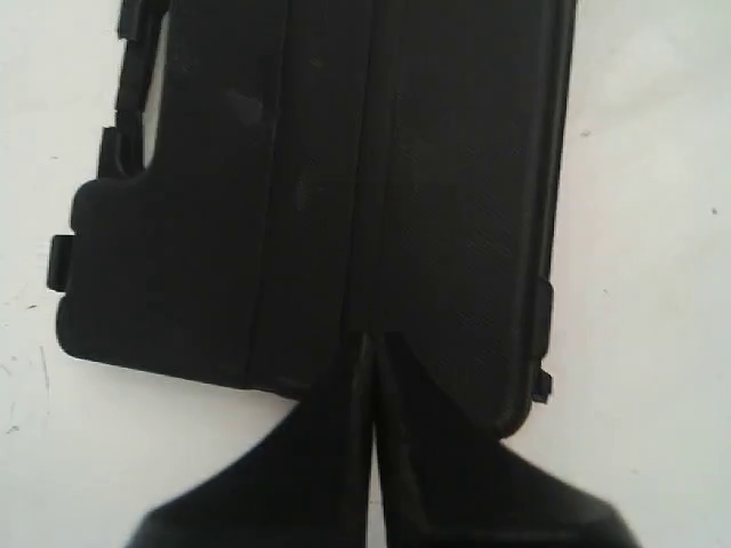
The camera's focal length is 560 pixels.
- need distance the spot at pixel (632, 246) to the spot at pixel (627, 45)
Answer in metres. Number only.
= 0.095
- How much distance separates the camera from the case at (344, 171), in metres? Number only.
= 0.238
